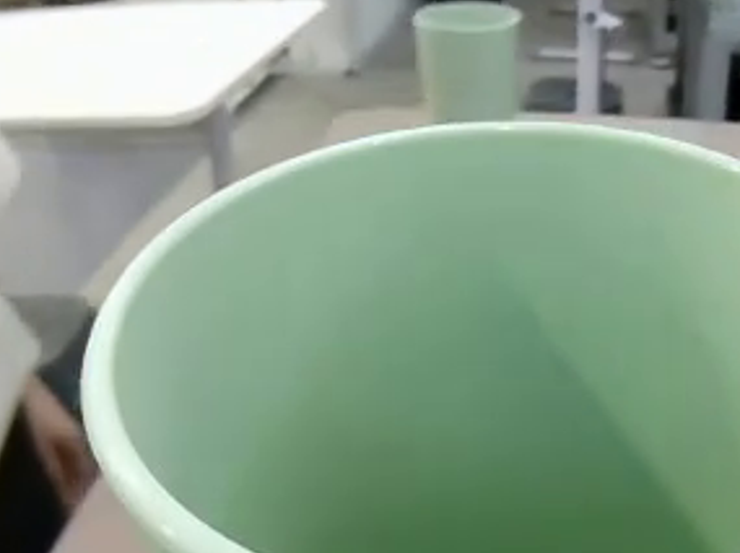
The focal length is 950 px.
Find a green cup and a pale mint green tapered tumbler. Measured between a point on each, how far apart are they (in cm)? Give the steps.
Green cup: at (466, 37), depth ≈ 73.6 cm
Pale mint green tapered tumbler: at (505, 432), depth ≈ 13.7 cm
Offset in the image plane ≈ 23.7 cm
Depth offset = 73.6 - 13.7 = 59.9 cm
Total distance = √(offset in the image plane² + depth offset²) = √(23.7² + 59.9²) = 64.4 cm
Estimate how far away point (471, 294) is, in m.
0.13
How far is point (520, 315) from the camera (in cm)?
12.8
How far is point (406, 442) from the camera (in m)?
0.14
